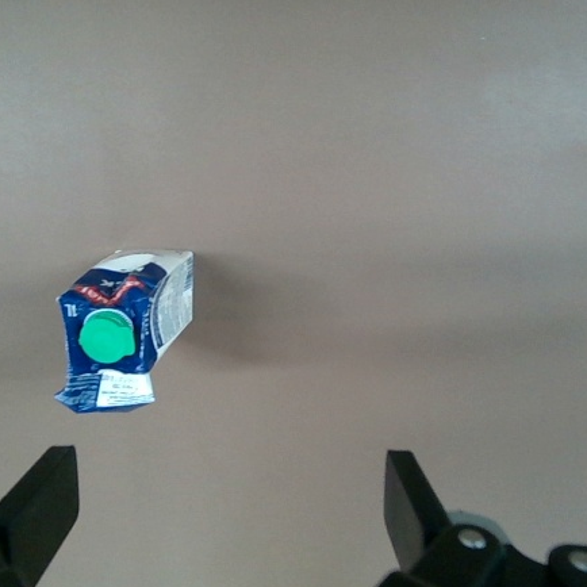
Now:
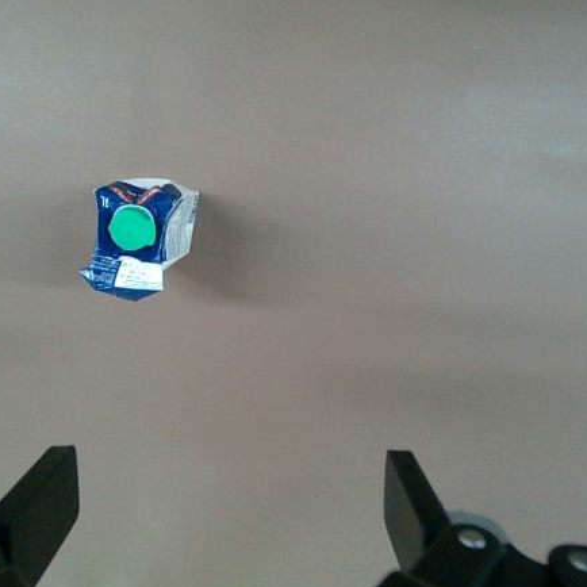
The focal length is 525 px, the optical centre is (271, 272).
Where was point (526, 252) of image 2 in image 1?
[576, 261]
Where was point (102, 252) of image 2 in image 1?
[76, 371]
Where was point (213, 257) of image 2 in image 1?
[219, 320]
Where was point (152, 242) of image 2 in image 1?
[131, 351]
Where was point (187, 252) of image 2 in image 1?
[189, 320]
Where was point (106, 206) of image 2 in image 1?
[73, 314]
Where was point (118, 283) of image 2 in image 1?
[101, 402]
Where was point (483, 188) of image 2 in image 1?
[515, 197]
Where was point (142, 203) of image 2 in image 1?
[115, 304]
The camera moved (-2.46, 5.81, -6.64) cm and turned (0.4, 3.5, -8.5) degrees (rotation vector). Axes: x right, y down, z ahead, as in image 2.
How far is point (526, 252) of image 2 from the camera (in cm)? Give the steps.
Match in image 1: (576, 261)
Lens distortion: small
Without the rotation = (576, 261) rotated by (-0.4, -3.5, 8.5) degrees = (533, 306)
Disparity in y = 306 − 252 = 54 px
Pixels from centre = 306 − 272 = 34 px
Depth = (focal length × move down − pixels from centre × move ahead) ÷ disparity = (525 × 5.81 − 34 × (-6.64)) ÷ 54 = (3050.25 − (-225.76)) ÷ 54 = 3276.01 ÷ 54 = 60.7 cm
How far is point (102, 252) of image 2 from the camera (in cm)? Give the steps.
Match in image 1: (76, 371)
Lens distortion: small
Without the rotation = (76, 371) rotated by (-0.4, -3.5, 8.5) degrees = (25, 344)
Disparity in y = 344 − 252 = 92 px
Pixels from centre = 344 − 272 = 72 px
Depth = (focal length × move down − pixels from centre × move ahead) ÷ disparity = (525 × 5.81 − 72 × (-6.64)) ÷ 92 = (3050.25 − (-478.08)) ÷ 92 = 3528.33 ÷ 92 = 38.4 cm
